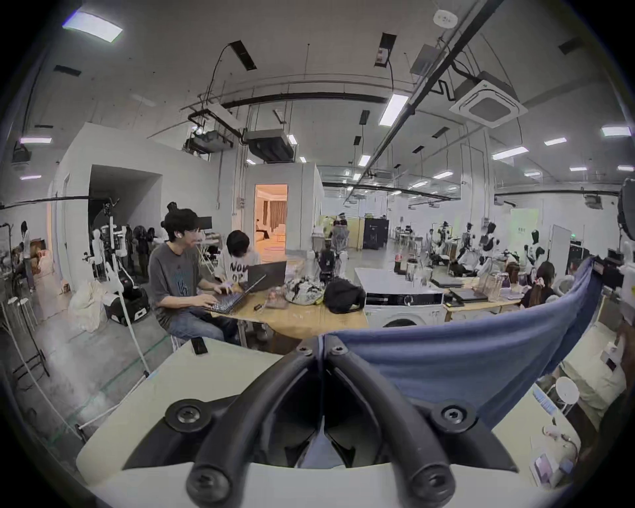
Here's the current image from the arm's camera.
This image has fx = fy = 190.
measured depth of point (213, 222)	17 feet
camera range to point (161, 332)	5 feet
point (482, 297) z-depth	4 feet
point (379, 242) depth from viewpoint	24 feet
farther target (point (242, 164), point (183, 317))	point (242, 164)
